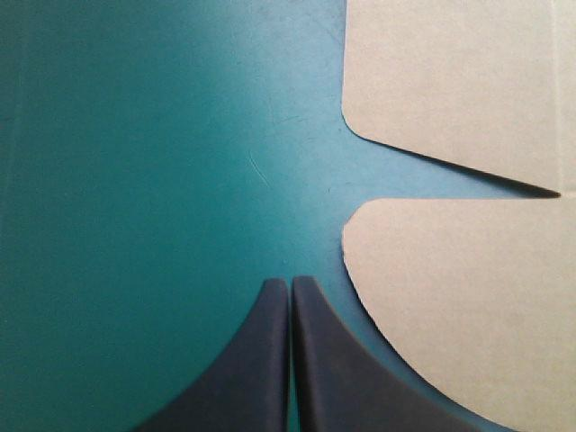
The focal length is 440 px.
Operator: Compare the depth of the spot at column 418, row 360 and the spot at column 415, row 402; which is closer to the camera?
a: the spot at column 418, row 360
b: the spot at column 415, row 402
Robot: b: the spot at column 415, row 402
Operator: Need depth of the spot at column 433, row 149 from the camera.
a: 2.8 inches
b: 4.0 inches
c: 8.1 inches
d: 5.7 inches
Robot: c: 8.1 inches
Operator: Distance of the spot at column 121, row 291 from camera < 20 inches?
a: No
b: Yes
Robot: b: Yes
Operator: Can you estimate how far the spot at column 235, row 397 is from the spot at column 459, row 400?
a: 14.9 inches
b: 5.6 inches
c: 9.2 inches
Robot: b: 5.6 inches
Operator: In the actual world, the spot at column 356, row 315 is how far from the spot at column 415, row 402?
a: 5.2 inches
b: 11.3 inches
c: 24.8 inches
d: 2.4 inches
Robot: a: 5.2 inches
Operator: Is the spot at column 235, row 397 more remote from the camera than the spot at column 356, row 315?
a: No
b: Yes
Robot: a: No
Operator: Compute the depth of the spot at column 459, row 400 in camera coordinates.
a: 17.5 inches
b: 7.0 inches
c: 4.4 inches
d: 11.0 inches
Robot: b: 7.0 inches
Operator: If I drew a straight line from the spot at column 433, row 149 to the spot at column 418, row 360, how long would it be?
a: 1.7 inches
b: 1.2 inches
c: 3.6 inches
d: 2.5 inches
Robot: c: 3.6 inches
